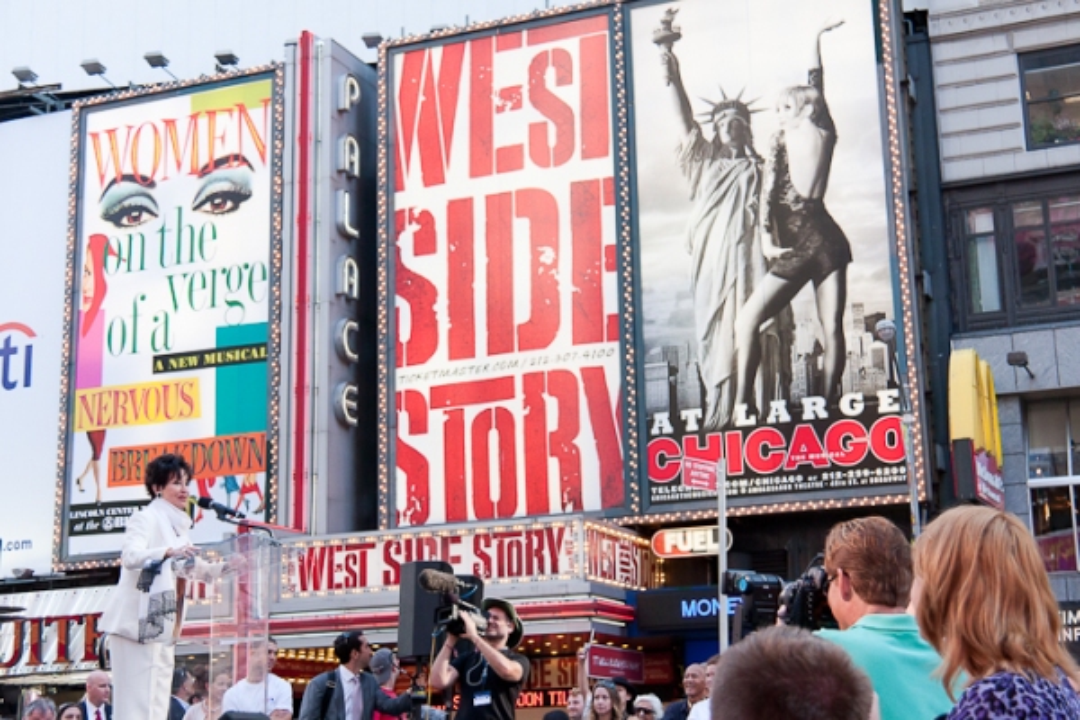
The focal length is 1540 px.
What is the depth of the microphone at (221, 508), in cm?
973.8
